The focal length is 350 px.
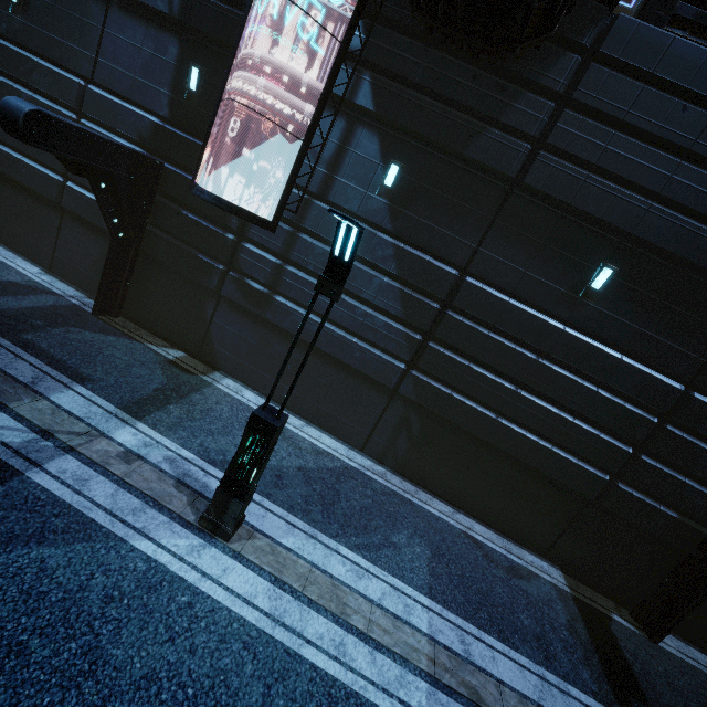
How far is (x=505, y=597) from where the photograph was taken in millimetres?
8094

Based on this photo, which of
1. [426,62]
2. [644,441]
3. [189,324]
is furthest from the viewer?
[189,324]

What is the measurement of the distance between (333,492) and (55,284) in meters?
11.0

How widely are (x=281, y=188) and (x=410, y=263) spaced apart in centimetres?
402

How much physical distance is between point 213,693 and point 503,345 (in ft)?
27.9

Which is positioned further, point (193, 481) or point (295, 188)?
point (295, 188)

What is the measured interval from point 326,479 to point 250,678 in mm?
4462

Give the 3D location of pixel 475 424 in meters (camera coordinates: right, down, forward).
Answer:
(3.33, 1.94, 9.65)

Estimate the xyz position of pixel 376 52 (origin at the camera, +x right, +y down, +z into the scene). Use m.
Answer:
(0.54, -7.13, 8.38)

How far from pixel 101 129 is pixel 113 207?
287 cm

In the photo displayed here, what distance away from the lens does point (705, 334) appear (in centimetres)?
827

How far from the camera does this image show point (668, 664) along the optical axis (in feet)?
28.2

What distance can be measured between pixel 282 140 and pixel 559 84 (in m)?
6.65

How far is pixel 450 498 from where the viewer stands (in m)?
10.5

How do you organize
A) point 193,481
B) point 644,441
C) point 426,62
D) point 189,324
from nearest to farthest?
point 193,481
point 426,62
point 644,441
point 189,324

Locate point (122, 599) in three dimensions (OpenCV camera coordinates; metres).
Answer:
(-3.09, 3.29, 4.73)

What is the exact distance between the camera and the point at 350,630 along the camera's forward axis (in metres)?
5.80

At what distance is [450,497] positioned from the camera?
1046 cm

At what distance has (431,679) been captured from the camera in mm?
5680

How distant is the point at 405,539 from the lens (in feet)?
27.1

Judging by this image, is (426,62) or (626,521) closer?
(426,62)

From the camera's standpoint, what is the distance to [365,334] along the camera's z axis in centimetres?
980

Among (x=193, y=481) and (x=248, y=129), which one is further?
(x=248, y=129)
